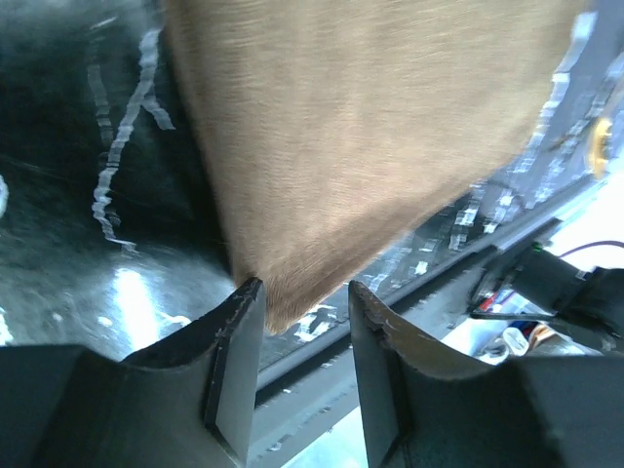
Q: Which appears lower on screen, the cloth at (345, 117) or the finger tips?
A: The finger tips
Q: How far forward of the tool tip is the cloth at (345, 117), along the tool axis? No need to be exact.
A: 0.04m
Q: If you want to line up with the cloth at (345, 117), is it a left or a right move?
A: Right
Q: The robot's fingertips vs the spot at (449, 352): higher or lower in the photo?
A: Higher
